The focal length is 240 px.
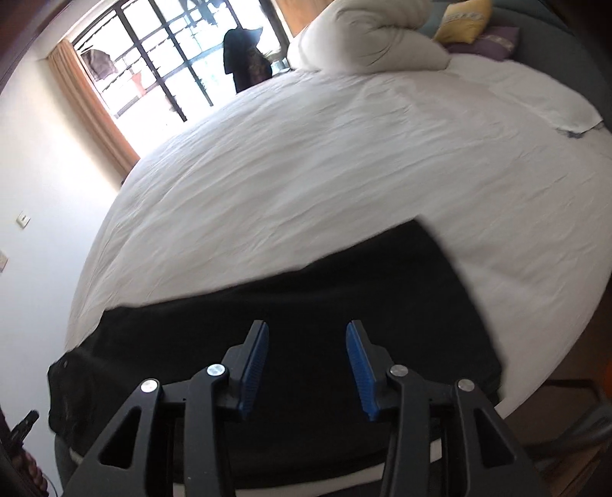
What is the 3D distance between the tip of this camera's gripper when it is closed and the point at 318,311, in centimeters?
8.2

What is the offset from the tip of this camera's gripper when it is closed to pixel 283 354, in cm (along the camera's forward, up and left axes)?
(6.5, -4.2, 2.2)

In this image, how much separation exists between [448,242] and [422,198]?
0.239ft

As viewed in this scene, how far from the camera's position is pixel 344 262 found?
235mm

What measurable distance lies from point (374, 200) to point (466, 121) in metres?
0.347

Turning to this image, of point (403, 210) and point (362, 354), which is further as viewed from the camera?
point (403, 210)

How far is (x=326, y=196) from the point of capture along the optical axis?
1.019 feet

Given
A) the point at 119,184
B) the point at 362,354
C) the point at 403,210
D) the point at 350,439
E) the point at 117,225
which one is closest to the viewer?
the point at 362,354

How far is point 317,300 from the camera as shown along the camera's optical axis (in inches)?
8.56

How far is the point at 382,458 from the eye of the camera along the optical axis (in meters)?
0.126

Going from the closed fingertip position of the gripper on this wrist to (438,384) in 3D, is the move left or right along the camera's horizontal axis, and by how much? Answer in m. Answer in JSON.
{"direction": "right", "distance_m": 0.049}

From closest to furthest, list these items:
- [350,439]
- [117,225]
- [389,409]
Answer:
[389,409], [350,439], [117,225]

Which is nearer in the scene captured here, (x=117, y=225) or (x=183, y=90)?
(x=117, y=225)

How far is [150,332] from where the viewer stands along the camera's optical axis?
0.786 feet

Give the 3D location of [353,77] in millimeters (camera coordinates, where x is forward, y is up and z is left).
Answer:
(679, 712, -178)

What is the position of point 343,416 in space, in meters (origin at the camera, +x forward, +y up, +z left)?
(0.154, -0.118, -0.029)

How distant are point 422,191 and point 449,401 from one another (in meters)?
0.272

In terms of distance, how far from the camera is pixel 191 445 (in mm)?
43

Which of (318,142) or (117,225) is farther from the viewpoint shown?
(117,225)

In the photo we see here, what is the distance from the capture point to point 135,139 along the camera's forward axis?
6.081 feet

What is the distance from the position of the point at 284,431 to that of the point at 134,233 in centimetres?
53.2

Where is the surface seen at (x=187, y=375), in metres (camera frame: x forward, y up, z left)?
(0.202, -0.115, 0.124)

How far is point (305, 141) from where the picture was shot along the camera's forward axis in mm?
426

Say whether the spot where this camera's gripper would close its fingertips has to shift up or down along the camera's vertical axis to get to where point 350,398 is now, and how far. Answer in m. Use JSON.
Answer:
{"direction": "down", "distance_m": 0.069}

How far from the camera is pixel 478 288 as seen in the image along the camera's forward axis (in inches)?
7.29

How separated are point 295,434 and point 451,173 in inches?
14.34

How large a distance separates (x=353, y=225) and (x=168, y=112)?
2975mm
